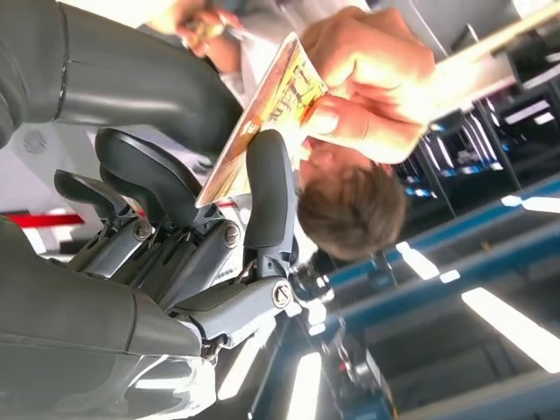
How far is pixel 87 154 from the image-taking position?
1433mm

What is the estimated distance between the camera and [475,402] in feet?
6.719

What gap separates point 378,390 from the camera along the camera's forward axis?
2005 mm

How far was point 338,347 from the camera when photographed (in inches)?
83.76

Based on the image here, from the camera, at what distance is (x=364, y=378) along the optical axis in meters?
2.039

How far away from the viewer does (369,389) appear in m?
2.023
